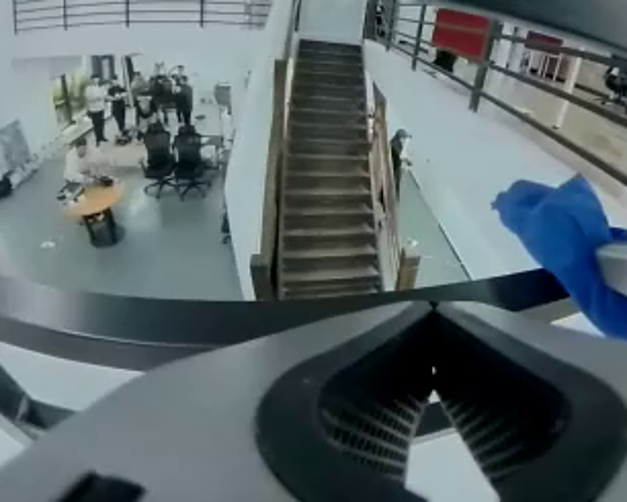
How far back from the lens is the surface at 269,72?
a) 8.00 metres
b) 5.14 metres
c) 12.46 metres
d) 3.30 metres
d
In the actual world, the surface at 267,115 is how far from the surface at 546,236?
a) 6.71 metres
b) 3.64 metres
c) 12.38 metres
b
Which is more close to camera, the surface at 287,218 or the surface at 515,220?
a) the surface at 287,218
b) the surface at 515,220
b
The surface at 351,238 is how far from the camera?
a) 8.20 metres
b) 4.07 metres
b
The surface at 267,115 — depth?
a) 7.04 metres
b) 3.42 metres
b
